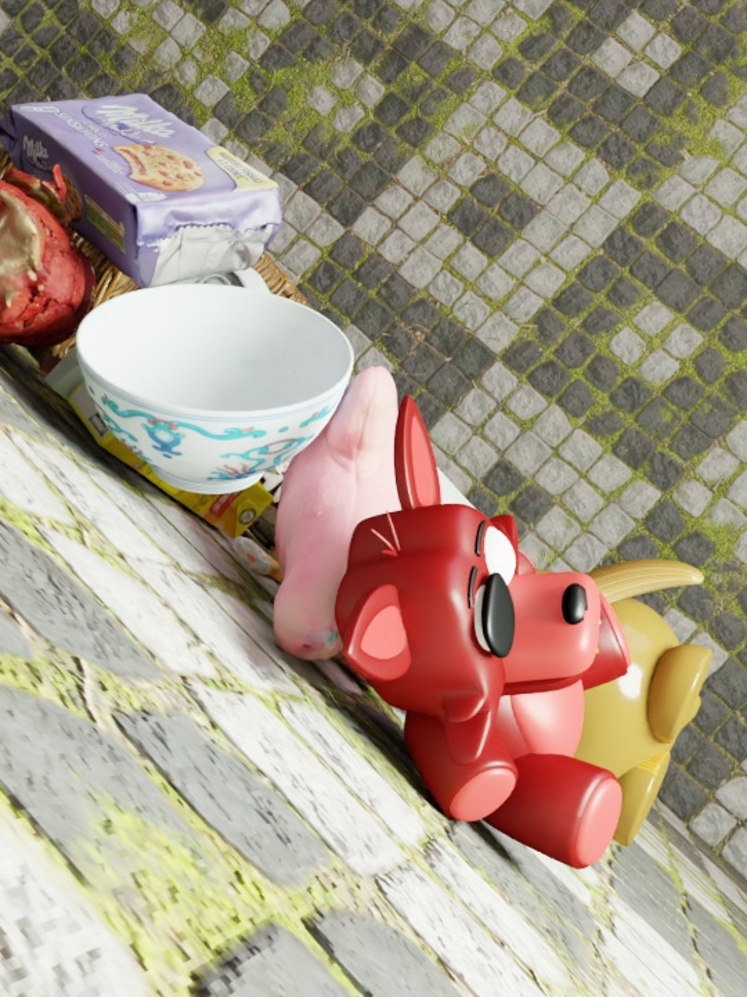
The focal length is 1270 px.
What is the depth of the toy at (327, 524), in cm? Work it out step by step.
Endpoints: (389, 373), (278, 646)
Actual size ~ 16.4 cm
Size in the image = sqrt((389 - 278)**2 + (646 - 373)**2) = 295 px
Depth = focal length * actual size / size in the image = 1270 * 16.4 / 295 = 70.6 cm
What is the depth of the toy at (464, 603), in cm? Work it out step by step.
Endpoints: (405, 398), (583, 867)
Actual size ~ 24.0 cm
Size in the image = sqrt((583 - 405)**2 + (867 - 398)**2) = 502 px
Depth = focal length * actual size / size in the image = 1270 * 24.0 / 502 = 60.7 cm
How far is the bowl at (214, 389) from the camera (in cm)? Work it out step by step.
Endpoints: (77, 368), (354, 368)
Actual size ~ 14.8 cm
Size in the image = 354 - 77 = 277 px
Depth = focal length * actual size / size in the image = 1270 * 14.8 / 277 = 67.9 cm
